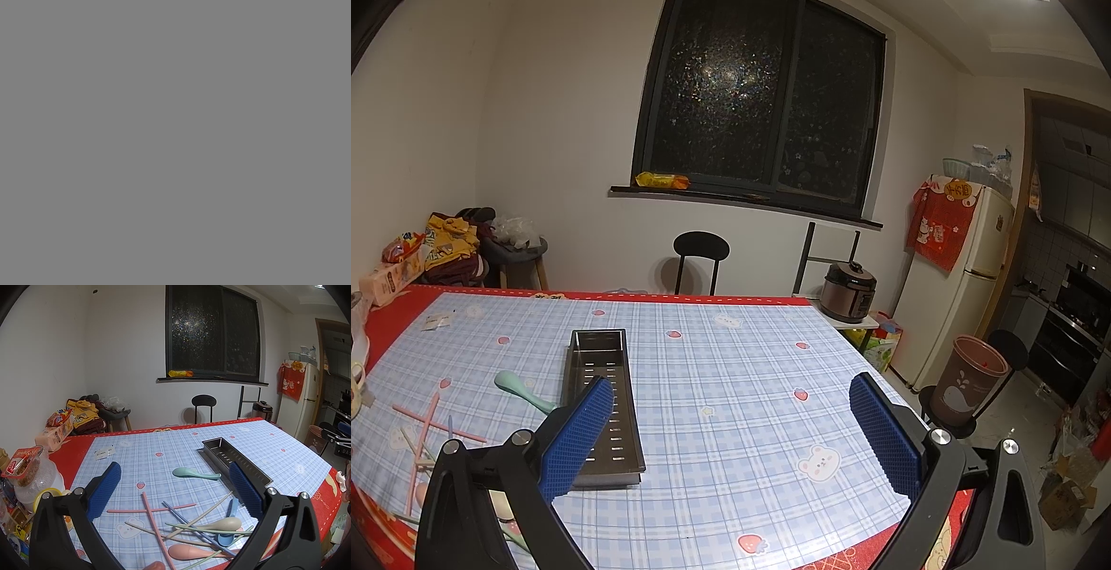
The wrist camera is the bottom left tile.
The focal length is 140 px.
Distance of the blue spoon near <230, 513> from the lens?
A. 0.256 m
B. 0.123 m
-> A.
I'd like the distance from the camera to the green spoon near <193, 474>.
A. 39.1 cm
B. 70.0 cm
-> A.
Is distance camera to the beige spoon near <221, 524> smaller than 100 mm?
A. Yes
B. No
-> B.
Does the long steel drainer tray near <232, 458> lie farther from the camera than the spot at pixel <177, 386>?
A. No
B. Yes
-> A.
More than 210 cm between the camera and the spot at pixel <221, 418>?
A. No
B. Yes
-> A.
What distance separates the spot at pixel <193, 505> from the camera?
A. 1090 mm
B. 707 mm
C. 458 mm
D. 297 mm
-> D.
